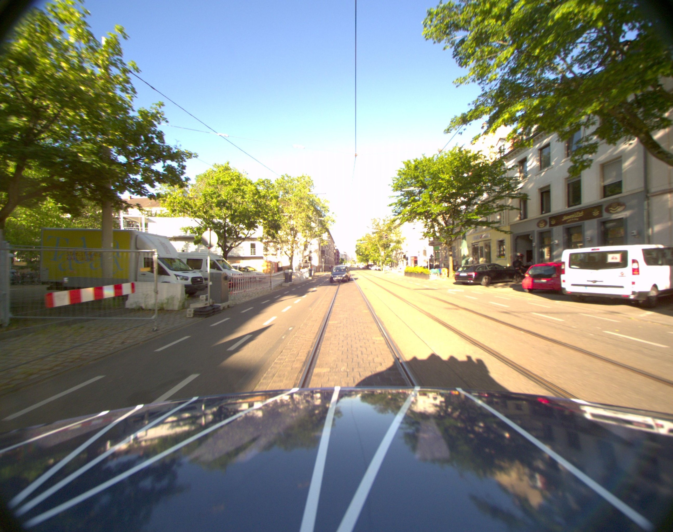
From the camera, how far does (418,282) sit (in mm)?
22013

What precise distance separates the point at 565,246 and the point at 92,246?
2677cm

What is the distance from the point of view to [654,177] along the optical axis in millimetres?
10941

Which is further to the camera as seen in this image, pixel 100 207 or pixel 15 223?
pixel 15 223

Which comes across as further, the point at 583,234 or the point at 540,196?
the point at 540,196

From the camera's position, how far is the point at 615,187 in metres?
13.6

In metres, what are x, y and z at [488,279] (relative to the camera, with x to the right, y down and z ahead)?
(9.94, 0.70, 15.59)

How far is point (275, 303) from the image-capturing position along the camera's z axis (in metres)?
11.2

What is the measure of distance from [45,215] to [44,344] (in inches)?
725

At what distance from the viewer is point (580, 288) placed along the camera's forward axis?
26.4 ft

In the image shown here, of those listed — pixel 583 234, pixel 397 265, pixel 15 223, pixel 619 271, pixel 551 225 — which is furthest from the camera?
pixel 397 265

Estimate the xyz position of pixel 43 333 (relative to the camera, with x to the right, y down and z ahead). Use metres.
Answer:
(-7.76, 1.70, 6.24)

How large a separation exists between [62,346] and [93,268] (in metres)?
7.96

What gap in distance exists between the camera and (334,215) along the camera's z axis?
166 feet

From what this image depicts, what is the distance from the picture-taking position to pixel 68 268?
36.4ft

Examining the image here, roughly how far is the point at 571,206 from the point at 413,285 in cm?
1125

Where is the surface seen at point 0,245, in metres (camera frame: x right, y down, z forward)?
(-8.31, -0.58, 5.83)

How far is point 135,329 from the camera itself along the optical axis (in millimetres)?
6815

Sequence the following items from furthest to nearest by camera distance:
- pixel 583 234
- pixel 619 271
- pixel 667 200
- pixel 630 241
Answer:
pixel 583 234
pixel 630 241
pixel 667 200
pixel 619 271

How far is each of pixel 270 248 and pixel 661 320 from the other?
191 ft

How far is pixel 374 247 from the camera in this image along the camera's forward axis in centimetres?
7198

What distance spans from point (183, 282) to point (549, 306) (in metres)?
15.9

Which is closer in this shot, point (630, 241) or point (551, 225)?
point (630, 241)
